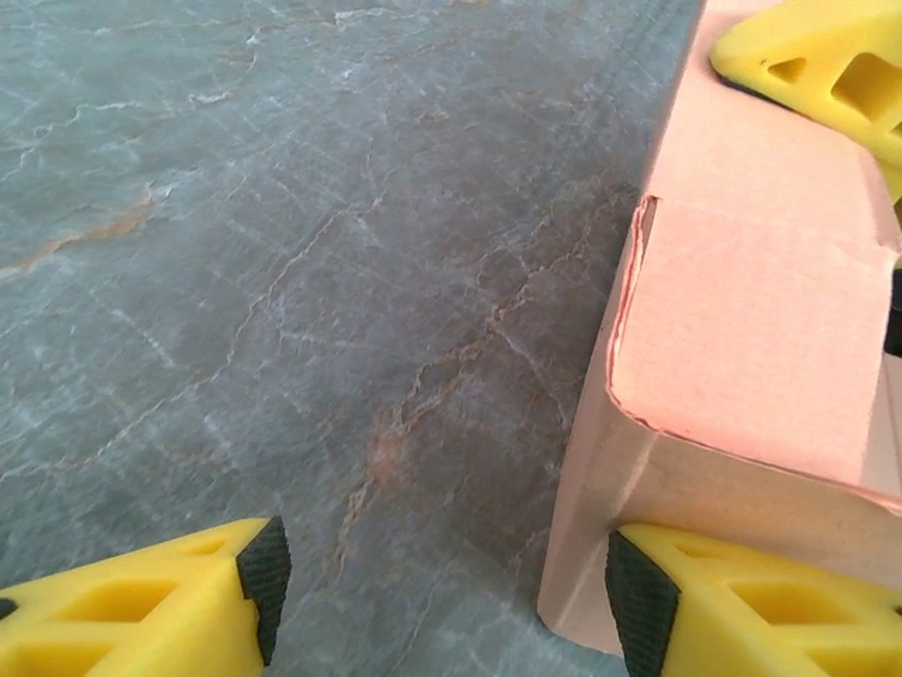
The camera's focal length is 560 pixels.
- end effector centering move for the salmon-pink cardboard box at pixel (722,426) (cm; count right and up as positive): [3.6, 2.9]
